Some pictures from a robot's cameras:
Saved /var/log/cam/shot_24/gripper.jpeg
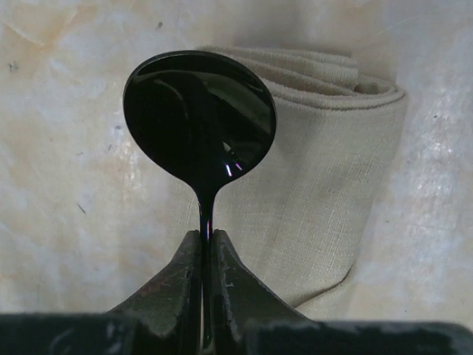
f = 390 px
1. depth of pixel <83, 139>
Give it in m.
0.205
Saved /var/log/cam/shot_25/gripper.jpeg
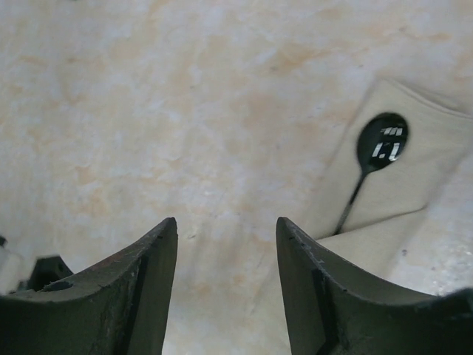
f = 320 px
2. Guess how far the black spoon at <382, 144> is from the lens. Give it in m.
0.280
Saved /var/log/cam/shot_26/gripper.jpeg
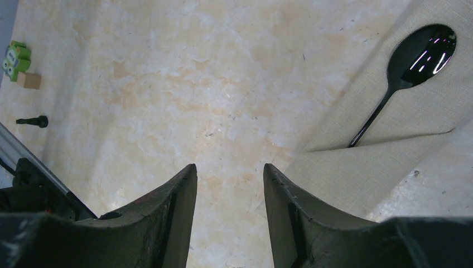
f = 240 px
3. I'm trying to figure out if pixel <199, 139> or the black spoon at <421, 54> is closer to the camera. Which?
black spoon at <421, 54>
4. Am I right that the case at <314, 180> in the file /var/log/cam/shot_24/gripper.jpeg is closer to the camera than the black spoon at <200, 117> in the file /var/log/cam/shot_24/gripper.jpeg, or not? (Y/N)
N
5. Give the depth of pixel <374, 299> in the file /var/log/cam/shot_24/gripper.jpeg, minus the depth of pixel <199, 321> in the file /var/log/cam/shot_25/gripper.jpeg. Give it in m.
-0.173
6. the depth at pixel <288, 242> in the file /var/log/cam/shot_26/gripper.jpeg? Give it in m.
0.082
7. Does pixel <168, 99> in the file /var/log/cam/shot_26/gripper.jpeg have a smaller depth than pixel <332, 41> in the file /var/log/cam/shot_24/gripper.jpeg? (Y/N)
N
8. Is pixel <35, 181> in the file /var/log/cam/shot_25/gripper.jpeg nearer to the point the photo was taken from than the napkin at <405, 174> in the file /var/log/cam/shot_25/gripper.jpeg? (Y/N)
N
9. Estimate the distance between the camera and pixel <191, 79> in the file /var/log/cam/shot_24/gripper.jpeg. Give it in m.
0.117
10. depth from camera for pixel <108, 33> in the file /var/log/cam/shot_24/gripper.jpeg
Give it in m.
0.183
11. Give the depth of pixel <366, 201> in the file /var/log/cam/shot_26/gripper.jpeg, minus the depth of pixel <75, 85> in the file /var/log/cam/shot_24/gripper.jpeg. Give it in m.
0.036
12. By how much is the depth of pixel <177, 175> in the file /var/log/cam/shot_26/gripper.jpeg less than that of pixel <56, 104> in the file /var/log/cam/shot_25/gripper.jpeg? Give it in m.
0.350
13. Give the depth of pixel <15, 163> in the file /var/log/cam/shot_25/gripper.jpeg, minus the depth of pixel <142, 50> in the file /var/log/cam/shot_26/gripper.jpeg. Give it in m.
0.151
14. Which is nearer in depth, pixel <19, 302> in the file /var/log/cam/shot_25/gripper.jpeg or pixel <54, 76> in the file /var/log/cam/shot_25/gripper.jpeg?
pixel <19, 302> in the file /var/log/cam/shot_25/gripper.jpeg
